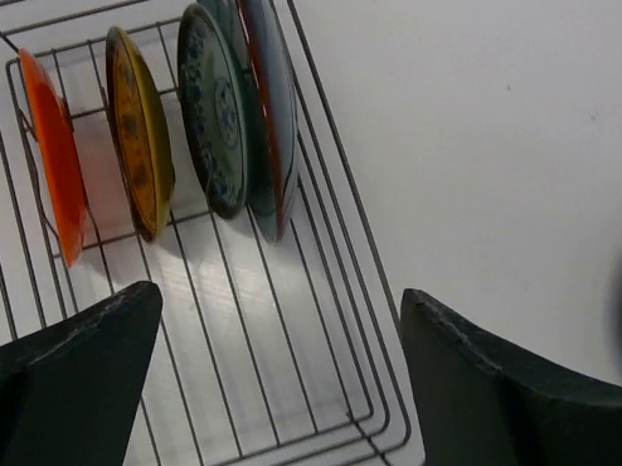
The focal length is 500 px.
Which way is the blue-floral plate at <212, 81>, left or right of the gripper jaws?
left
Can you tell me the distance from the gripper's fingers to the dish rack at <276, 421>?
about 0.281 m
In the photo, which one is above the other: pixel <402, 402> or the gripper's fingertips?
the gripper's fingertips
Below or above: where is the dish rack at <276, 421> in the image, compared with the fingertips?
below
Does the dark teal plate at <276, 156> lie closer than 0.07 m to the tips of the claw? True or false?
false
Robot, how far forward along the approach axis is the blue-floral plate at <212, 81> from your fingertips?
about 0.240 m
